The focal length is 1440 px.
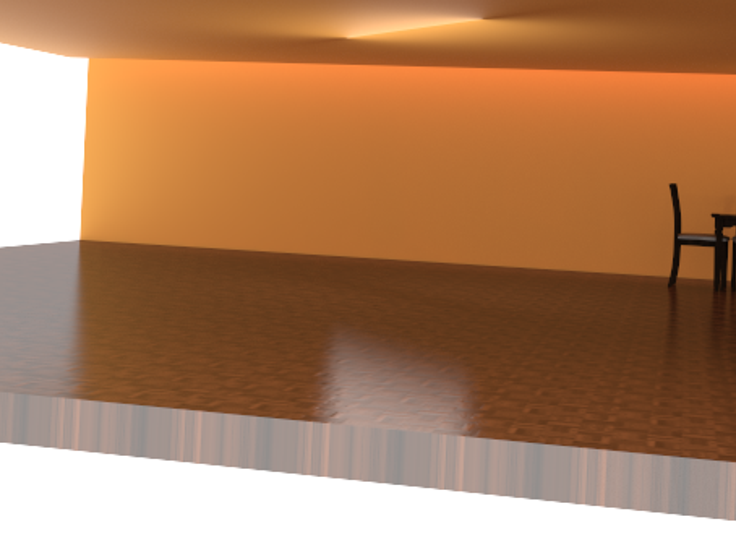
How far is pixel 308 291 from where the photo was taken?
365 inches

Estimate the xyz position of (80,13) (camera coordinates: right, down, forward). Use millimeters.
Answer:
(-1846, -1681, 9045)

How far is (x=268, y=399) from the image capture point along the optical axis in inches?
194

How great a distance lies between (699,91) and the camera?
12.4m

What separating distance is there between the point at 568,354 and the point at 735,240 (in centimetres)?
485

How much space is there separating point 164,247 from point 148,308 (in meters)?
5.56

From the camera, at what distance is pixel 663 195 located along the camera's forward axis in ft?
41.0

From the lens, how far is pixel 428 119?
42.3ft

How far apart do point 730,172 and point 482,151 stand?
2.10m

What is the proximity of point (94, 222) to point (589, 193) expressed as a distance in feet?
15.2

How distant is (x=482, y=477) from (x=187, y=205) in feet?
30.5

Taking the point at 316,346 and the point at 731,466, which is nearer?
the point at 731,466

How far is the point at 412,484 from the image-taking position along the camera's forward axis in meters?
4.48

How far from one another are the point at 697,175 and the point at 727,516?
27.8 ft

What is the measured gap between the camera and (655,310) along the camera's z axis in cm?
917

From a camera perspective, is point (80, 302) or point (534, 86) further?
point (534, 86)

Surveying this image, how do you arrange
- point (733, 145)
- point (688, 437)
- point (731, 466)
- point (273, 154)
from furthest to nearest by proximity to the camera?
point (273, 154) > point (733, 145) > point (688, 437) > point (731, 466)

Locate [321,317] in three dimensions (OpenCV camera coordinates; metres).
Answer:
(-0.25, 0.21, 7.71)

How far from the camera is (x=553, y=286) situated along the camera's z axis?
1078 cm

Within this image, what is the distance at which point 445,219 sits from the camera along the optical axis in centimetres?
1291

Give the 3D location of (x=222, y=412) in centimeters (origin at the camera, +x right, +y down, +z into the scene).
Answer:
(-46, 43, 461)

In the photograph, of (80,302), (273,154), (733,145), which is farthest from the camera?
(273,154)

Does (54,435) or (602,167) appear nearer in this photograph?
(54,435)
